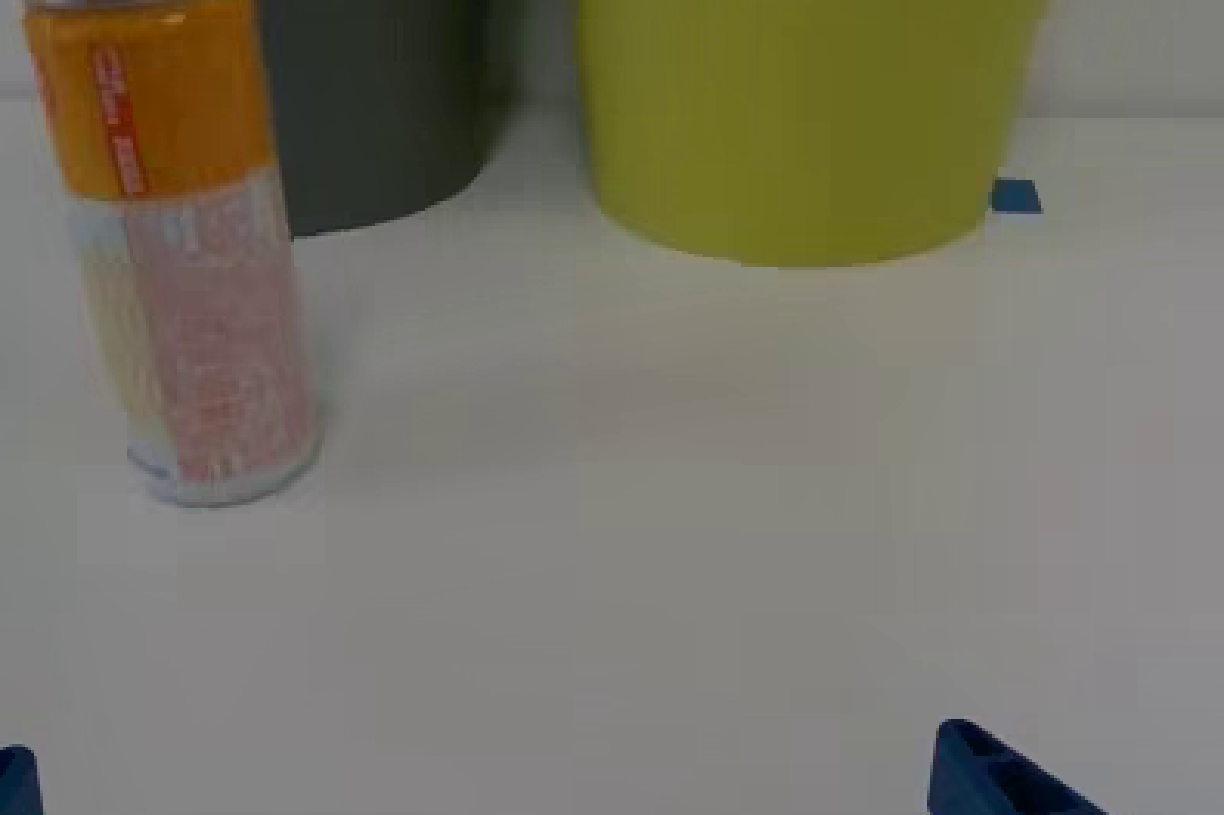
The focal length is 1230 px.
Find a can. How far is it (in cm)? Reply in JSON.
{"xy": [153, 94], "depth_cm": 26.2}
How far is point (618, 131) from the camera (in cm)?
45.3
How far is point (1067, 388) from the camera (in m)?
0.358
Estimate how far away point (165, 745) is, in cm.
25.2
